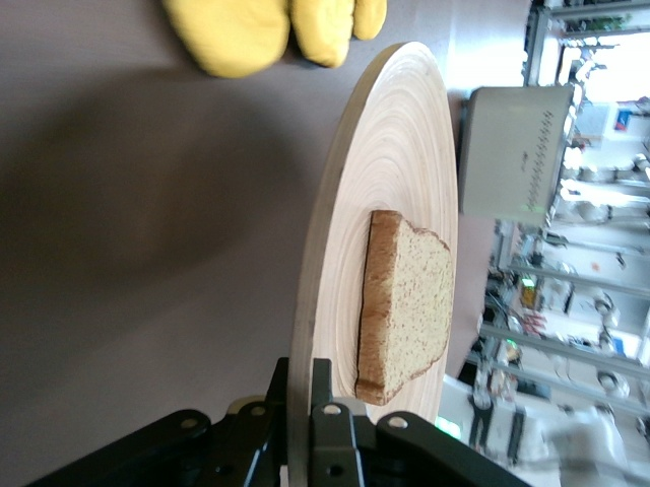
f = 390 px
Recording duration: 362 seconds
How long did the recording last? 362 seconds
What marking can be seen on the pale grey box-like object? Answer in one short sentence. It has a line of dark lettering on it.
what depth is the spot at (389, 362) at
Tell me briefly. 23.3 cm, roughly.
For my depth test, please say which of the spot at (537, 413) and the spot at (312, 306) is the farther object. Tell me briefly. the spot at (537, 413)
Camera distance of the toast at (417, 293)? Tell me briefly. Close to 26.5 cm.
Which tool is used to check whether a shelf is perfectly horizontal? A spirit level
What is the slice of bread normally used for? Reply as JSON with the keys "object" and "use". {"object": "slice of bread", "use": "eating"}
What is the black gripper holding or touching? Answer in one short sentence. It is gripping the edge of a round wooden board.
